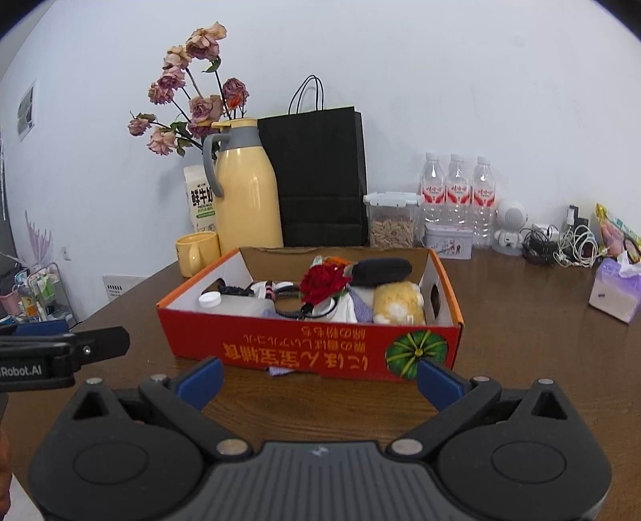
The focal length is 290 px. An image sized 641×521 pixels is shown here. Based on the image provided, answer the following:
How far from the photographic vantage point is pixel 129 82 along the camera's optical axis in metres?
0.737

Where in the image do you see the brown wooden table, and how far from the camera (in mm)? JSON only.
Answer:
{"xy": [521, 341], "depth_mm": 312}

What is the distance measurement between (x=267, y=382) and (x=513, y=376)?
0.264 metres

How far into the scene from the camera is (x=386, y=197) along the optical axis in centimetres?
59.8

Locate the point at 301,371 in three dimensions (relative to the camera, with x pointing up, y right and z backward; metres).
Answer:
(-0.083, -0.019, -0.295)

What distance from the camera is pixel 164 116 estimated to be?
762 millimetres

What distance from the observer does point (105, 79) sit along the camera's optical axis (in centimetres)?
74.6

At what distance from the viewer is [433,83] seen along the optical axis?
55.1cm

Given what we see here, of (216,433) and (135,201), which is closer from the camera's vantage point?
(216,433)

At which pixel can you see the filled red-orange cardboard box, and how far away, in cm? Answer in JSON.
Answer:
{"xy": [305, 349], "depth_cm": 27.9}

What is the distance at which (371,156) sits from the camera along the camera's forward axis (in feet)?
2.218

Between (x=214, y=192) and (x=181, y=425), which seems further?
(x=214, y=192)

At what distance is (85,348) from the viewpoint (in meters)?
0.121

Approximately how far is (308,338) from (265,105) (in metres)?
0.693

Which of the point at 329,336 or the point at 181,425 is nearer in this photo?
the point at 181,425

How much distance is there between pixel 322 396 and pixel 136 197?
3.450 feet

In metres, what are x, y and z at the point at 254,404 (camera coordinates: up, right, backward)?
(-0.109, -0.062, -0.264)

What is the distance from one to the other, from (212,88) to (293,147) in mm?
380

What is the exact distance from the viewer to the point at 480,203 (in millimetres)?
595
